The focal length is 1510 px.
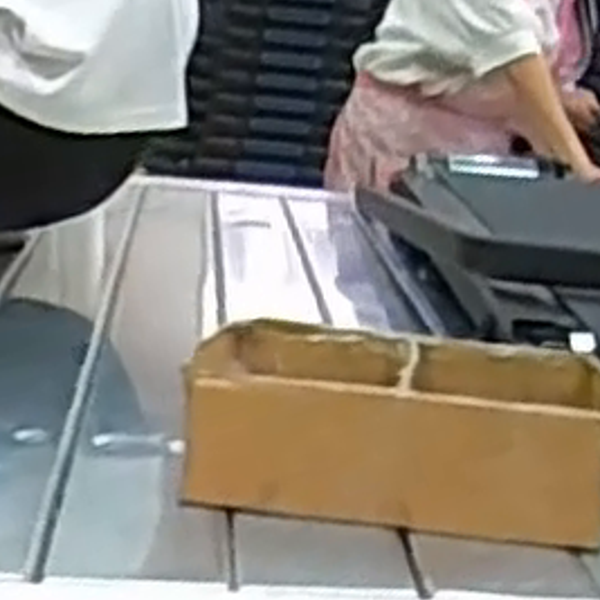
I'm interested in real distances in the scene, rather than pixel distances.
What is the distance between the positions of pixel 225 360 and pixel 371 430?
181mm

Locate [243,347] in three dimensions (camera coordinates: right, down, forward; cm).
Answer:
(-3.8, 3.2, 104.0)

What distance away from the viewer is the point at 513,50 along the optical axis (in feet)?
8.17

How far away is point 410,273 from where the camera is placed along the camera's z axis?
1.76 meters

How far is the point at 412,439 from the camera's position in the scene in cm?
87.2

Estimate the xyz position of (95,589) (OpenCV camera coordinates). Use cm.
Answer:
(-10.3, 14.6, 77.9)

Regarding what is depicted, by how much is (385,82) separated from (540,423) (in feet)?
6.20

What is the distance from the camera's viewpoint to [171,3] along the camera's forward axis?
4.806 ft

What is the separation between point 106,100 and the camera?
136.4cm

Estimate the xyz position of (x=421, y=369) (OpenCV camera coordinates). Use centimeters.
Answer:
(8.3, 4.7, 103.1)

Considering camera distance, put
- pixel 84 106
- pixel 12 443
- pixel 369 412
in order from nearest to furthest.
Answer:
pixel 369 412
pixel 12 443
pixel 84 106

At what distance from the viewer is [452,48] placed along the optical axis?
2.60 m

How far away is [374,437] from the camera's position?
2.871ft

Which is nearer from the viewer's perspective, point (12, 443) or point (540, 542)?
point (540, 542)

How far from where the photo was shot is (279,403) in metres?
0.88

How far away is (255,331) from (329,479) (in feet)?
0.61

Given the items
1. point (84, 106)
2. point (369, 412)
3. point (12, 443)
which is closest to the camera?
point (369, 412)

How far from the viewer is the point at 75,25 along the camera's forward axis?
1.36m

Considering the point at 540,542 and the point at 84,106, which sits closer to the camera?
the point at 540,542

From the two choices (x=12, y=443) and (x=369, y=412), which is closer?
(x=369, y=412)

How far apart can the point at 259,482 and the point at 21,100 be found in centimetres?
58.1

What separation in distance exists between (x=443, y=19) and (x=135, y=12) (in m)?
1.29
